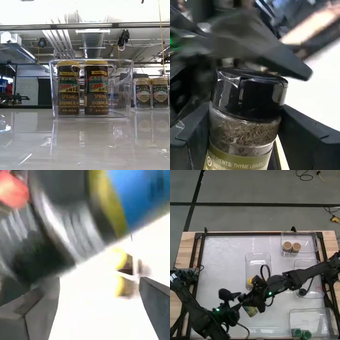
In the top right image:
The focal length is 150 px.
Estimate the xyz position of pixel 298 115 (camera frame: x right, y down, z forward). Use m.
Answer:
(0.024, 0.017, 0.090)

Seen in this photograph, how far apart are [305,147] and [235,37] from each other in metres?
0.084

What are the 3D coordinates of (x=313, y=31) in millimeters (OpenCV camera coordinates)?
(197, -184, 564)

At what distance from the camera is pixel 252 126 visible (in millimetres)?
84

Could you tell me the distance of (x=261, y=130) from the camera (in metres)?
0.086

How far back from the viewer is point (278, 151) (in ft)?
1.422

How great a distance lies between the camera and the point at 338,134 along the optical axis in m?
0.071

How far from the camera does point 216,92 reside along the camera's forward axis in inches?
3.39

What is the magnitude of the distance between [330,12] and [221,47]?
1.864 ft

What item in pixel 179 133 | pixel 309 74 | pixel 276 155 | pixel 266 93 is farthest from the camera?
pixel 276 155

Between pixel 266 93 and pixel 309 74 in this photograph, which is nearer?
pixel 266 93

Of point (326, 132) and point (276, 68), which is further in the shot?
point (276, 68)

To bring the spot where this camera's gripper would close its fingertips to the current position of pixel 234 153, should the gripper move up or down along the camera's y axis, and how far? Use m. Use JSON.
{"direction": "down", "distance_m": 0.019}

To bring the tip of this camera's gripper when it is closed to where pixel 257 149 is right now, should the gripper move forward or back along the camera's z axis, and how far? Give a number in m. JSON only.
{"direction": "back", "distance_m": 0.023}

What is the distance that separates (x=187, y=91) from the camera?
0.152 meters

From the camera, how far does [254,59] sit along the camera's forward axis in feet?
0.362

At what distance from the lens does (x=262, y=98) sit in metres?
0.083

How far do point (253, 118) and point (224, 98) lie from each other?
0.019 meters

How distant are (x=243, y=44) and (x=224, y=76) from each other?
0.117ft

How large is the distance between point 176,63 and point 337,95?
389 mm

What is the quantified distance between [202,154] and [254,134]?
29mm

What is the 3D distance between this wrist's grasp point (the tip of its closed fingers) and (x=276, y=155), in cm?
37.2

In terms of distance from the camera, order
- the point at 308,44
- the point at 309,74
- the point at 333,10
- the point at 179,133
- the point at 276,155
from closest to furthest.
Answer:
the point at 179,133
the point at 309,74
the point at 276,155
the point at 308,44
the point at 333,10

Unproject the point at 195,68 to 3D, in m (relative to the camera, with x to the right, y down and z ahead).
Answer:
(-0.058, -0.016, 0.145)

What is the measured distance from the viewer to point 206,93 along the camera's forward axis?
157 millimetres

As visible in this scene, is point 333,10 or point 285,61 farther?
point 333,10

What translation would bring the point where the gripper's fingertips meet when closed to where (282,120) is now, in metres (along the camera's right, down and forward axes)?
(0.023, 0.003, -0.012)
